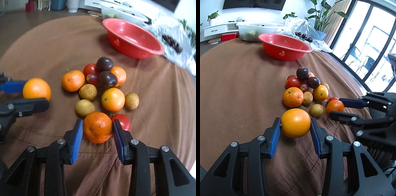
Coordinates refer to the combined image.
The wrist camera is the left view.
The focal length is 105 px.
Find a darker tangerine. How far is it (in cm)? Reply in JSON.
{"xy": [98, 127], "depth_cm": 11.4}
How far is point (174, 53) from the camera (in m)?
0.296
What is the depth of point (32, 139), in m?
0.121
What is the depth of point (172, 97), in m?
0.222
